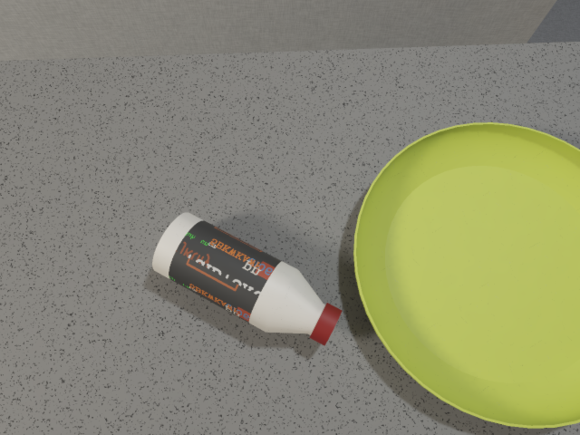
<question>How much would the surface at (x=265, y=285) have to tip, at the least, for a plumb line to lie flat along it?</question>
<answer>About 89°.</answer>
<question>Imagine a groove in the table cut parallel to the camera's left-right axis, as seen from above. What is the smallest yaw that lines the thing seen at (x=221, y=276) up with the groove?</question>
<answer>About 28°.</answer>
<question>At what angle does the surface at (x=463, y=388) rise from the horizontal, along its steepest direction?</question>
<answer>About 27°.</answer>
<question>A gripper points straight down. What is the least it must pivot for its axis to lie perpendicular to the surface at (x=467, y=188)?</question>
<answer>About 0°.</answer>
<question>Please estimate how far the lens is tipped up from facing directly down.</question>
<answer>About 20°.</answer>
